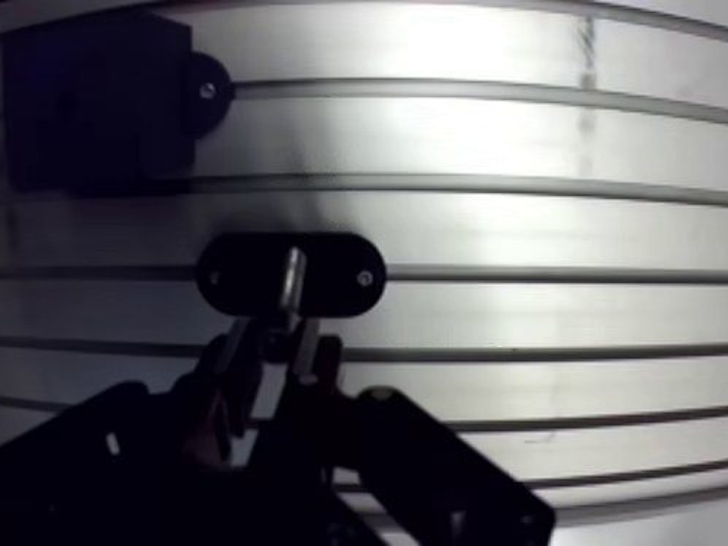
Tell me if the point at column 116, row 50 is farther away than the point at column 0, row 369.
a: No
b: Yes
=> a
Work out how far the point at column 69, row 247 is from the camera's viewpoint.
a: 0.153 m
b: 0.108 m
c: 0.306 m
d: 0.216 m
=> c
If I'm looking through this camera, how far away is the point at column 490, row 266?
a: 0.301 m
b: 0.107 m
c: 0.151 m
d: 0.213 m
=> a
Camera distance of the point at column 567, row 315?
a: 0.500 m
b: 0.190 m
c: 0.308 m
d: 0.812 m
=> c
does the camera sit more than 0.1 m from the point at column 455, row 176
a: Yes
b: No
=> a
How far is the point at column 718, row 291 from where the picture was taken?
a: 0.156 m
b: 0.299 m
=> b
